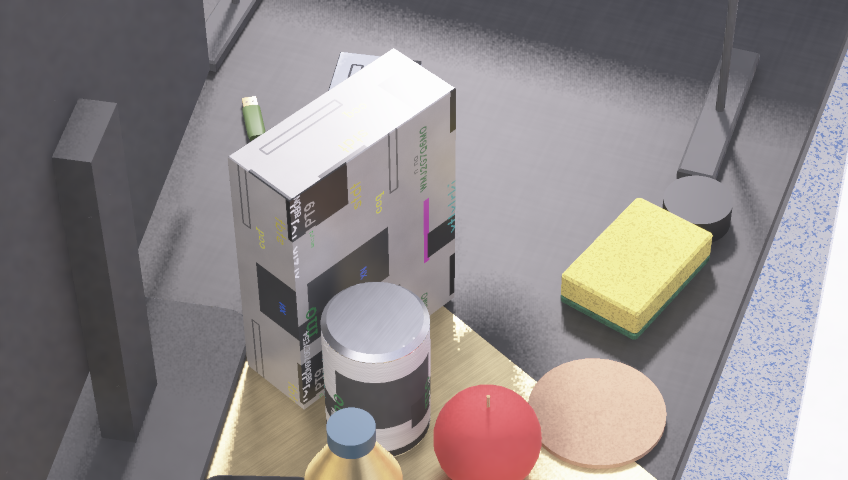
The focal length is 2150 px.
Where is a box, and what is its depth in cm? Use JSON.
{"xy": [343, 211], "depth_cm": 144.1}
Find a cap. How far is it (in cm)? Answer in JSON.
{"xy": [700, 203], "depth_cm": 165.4}
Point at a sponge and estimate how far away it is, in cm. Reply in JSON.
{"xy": [636, 268], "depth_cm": 159.7}
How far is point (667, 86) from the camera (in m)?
1.783
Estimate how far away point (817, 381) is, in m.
2.639
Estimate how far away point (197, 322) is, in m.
1.584
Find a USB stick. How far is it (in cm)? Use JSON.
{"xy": [252, 117], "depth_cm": 174.6}
